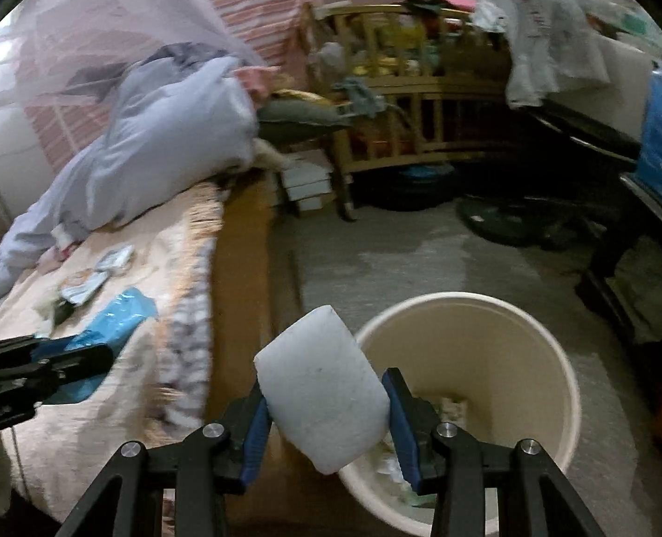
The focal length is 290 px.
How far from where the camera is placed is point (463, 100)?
86.1 cm

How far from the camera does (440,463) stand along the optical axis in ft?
0.200

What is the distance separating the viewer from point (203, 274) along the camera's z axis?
263 mm

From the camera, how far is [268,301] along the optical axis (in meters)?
0.255

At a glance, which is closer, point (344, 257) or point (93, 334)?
point (93, 334)

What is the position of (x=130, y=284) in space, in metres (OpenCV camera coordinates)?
(-0.274, 0.013, 0.323)

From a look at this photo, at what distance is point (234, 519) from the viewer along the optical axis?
0.379ft

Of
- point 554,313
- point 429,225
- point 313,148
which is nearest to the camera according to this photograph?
point 554,313

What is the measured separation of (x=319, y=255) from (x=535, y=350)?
0.798 metres

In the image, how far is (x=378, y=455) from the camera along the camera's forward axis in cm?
38.4

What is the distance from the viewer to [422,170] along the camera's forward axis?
3.399ft

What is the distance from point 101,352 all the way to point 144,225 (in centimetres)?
37.6

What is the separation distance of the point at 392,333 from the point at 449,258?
2.206 feet

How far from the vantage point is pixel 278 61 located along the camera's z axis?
47.51 inches

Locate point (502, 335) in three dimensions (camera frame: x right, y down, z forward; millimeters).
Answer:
(218, 78, 308)

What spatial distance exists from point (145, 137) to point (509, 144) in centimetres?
124.7

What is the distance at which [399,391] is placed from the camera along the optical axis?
0.096 metres

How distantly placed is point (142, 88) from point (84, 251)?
1.241 ft

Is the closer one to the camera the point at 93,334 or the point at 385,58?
the point at 93,334

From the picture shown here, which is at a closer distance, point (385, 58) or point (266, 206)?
point (266, 206)

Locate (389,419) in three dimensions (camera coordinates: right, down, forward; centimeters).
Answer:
(2.2, 5.6, 9.6)

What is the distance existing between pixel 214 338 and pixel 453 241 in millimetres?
926

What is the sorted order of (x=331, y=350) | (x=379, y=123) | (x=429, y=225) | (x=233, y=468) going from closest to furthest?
(x=233, y=468), (x=331, y=350), (x=379, y=123), (x=429, y=225)
